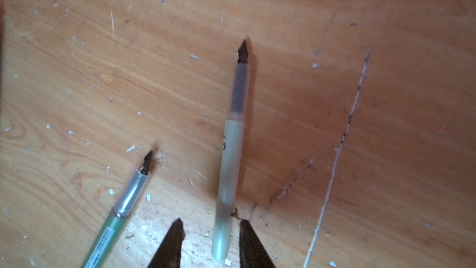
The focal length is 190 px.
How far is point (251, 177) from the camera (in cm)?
11.7
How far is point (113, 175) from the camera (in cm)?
12.8
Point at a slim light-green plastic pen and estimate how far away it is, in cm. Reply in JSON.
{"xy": [228, 170], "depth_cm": 11.4}
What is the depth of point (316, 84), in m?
0.111
